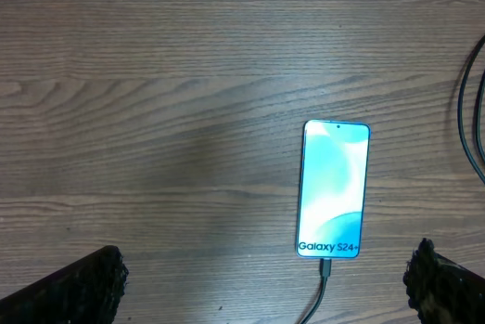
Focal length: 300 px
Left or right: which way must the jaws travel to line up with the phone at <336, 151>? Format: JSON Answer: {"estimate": "right"}
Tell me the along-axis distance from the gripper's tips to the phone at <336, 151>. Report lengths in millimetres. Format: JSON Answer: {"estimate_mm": 238}
